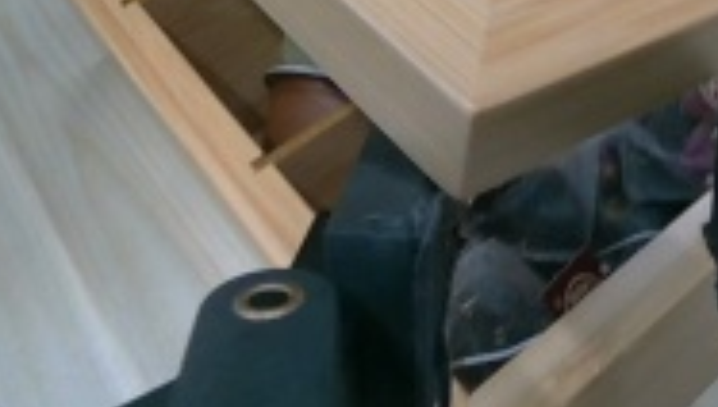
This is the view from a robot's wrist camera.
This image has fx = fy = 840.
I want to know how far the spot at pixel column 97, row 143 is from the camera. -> around 30.0 cm
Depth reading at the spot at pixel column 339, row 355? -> around 6.7 cm
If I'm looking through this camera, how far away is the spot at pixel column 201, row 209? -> around 27.4 cm
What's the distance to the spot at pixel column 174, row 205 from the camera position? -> around 27.8 cm
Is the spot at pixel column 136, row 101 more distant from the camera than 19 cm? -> yes
